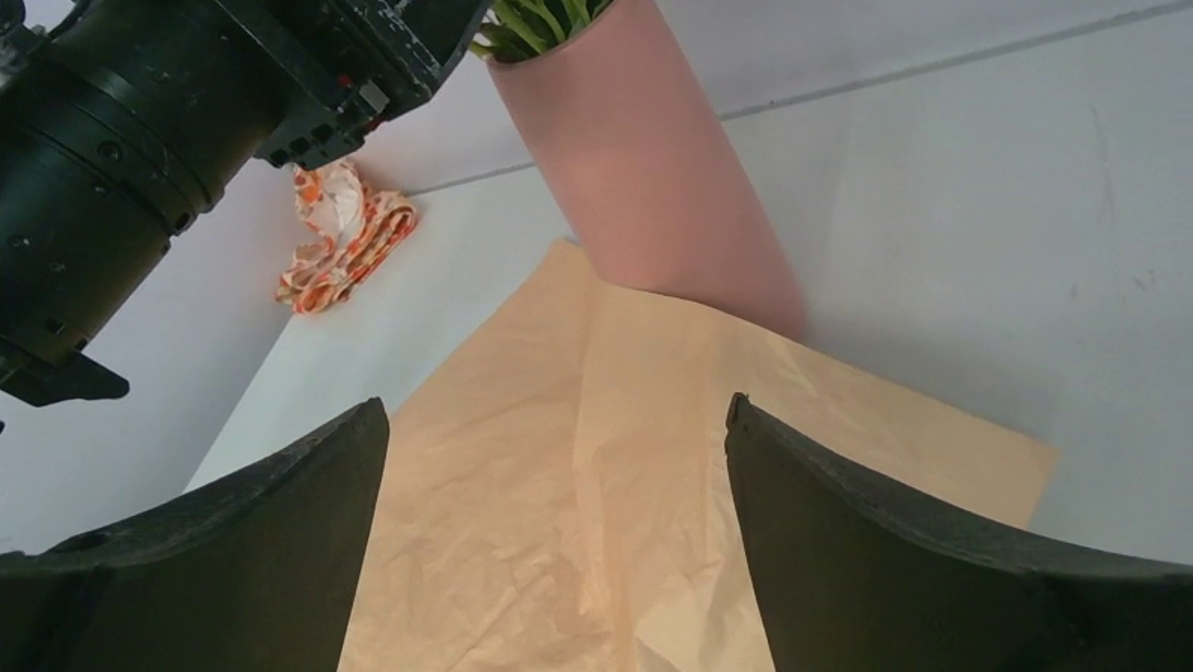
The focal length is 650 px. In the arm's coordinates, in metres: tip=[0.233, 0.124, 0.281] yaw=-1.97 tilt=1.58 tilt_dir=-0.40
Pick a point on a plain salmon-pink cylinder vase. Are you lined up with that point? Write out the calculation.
Plain salmon-pink cylinder vase: pixel (655, 160)
Spot straight below the gripper: (814, 667)
Error right in the image ≈ 0.009 m, ignoring height (the point only appears left of the landing spot because of the viewpoint)
Error up in the image ≈ 0.203 m
Image right, in the arm's axes = (cos(yaw), sin(yaw)) = (cos(-1.97), sin(-1.97)) = (-0.389, -0.921)
Image up, in the arm's axes = (-sin(yaw), cos(yaw)) = (0.921, -0.389)
Move = error right × image right + error up × image up = 0.009 × (-0.389, -0.921) + 0.203 × (0.921, -0.389) = (0.183, -0.087) m
Target = tip + move = (0.233, 0.124) + (0.183, -0.087) = (0.416, 0.037) m
Distance to move = √(0.183² + (-0.087)²) = 0.203 m
Lined up (within 0.02 m)? 0.203 ≥ 0.02, so no
